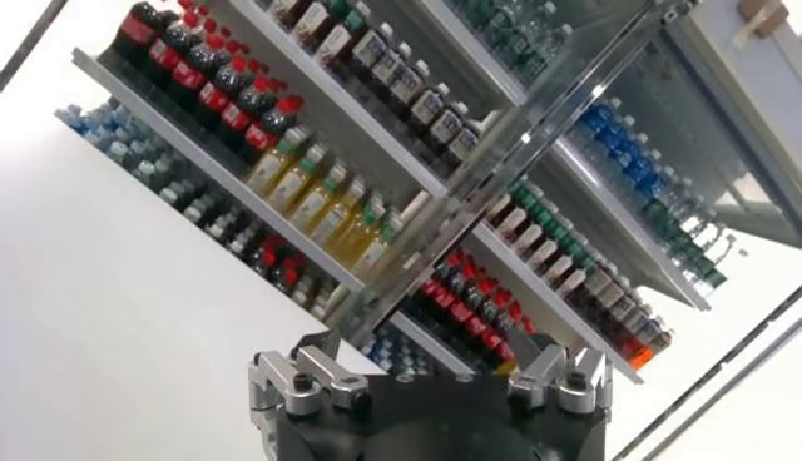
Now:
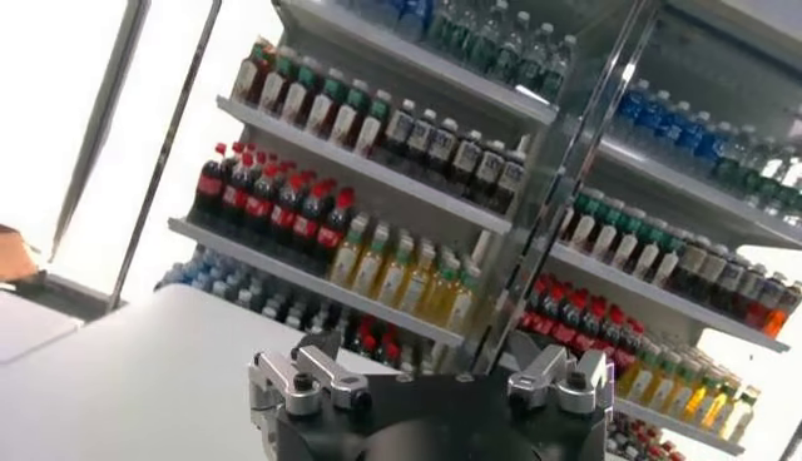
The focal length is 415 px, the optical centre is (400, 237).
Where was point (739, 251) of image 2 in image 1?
[638, 289]
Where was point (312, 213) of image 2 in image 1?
[247, 105]
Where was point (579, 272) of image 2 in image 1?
[495, 259]
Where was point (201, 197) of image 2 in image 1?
[122, 39]
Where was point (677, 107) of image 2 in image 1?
[636, 136]
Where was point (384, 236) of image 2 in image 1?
[317, 157]
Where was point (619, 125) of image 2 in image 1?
[580, 133]
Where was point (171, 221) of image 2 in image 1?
[77, 52]
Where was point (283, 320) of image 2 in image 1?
[183, 208]
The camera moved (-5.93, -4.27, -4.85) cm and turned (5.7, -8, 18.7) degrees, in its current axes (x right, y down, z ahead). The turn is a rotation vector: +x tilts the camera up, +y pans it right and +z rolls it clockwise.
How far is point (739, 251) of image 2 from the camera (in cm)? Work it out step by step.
Match in image 1: (638, 289)
Lens distortion: small
With the camera's turn undone = (638, 289) rotated by (-5.7, 8, -18.7) degrees = (736, 240)
Shift in y = 240 - 251 = -11 px
Pixels from centre = 240 - 237 = 3 px
Depth = (focal length · move down - pixels from centre · move ahead) / shift = (415 · (-4.27) - 3 · (-4.85)) / (-11) = (-1772.05 - (-14.55)) / (-11) = -1757.5 / (-11) = 159.8 cm
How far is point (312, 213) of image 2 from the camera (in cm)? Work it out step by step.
Match in image 1: (247, 105)
Lens distortion: small
With the camera's turn undone = (247, 105) rotated by (-5.7, 8, -18.7) degrees = (286, 196)
Shift in x = 286 - 312 = -26 px
Pixels from centre = 286 - 400 = -114 px
Depth = (focal length · move right - pixels from centre · move ahead) / shift = (415 · (-5.93) - (-114) · (-4.85)) / (-26) = (-2460.95 - 552.9) / (-26) = -3013.85 / (-26) = 115.9 cm
